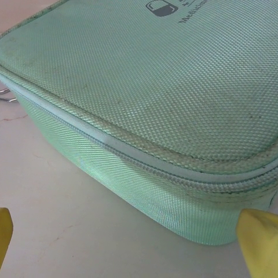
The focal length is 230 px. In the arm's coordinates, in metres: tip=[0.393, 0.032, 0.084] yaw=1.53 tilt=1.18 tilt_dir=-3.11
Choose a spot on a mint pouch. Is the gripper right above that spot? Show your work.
Mint pouch: at (168, 92)
Spot straight below the gripper: (142, 260)
Offset right in the image ≈ 0.025 m
Offset up in the image ≈ 0.054 m
Image right, in the arm's axes = (cos(yaw), sin(yaw)) = (cos(1.53), sin(1.53)) = (0.041, 0.999)
Image up, in the arm's axes = (-sin(yaw), cos(yaw)) = (-0.999, 0.041)
Move = offset right * image right + offset up * image up = 0.025 * (0.041, 0.999) + 0.054 * (-0.999, 0.041) = (-0.053, 0.027) m
Goal = tip + move = (0.393, 0.032) + (-0.053, 0.027) = (0.340, 0.059) m
Distance to move = sqrt((-0.053)^2 + 0.027^2) = 0.059 m
Lined up (within 0.02 m)? 0.059 >= 0.02, so no
